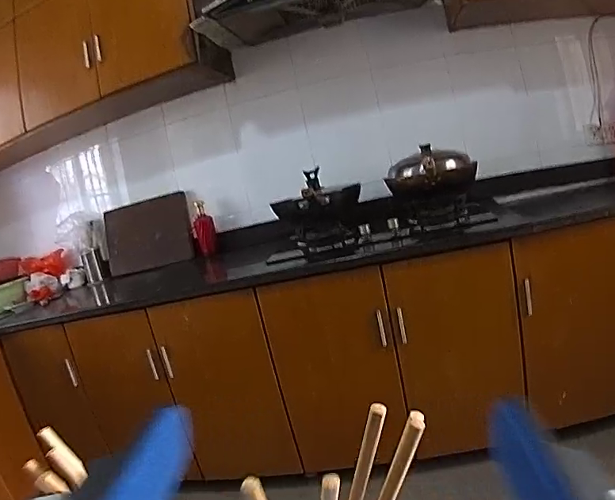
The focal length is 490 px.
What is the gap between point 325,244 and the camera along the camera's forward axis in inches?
62.44

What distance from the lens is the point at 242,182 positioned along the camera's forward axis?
203.1cm

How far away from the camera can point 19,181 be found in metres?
2.247

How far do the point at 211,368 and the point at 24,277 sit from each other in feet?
4.084

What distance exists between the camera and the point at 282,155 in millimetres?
1983

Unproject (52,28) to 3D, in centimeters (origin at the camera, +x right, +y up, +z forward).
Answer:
(-105.3, 91.0, 166.7)

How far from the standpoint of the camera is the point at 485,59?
1779 millimetres

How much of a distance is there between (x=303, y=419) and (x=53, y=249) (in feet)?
5.175

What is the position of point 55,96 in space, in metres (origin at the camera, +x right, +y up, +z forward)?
(-1.016, 0.621, 1.713)

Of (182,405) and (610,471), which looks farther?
(182,405)

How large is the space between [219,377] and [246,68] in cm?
124.1

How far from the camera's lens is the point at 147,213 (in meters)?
2.069

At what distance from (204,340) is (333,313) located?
0.430m

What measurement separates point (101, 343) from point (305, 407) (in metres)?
0.754

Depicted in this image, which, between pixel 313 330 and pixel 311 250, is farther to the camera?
pixel 311 250

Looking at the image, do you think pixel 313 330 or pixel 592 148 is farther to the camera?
pixel 592 148

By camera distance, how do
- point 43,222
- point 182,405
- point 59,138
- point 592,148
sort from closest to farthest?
point 182,405
point 592,148
point 59,138
point 43,222

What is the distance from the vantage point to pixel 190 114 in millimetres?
2029

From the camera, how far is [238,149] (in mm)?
2014

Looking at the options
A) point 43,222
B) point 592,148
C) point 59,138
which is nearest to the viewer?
point 592,148

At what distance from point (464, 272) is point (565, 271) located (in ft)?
1.025

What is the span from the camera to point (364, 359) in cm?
145.6

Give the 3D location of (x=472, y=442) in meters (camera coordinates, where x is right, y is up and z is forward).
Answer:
(0.536, -0.627, 1.451)
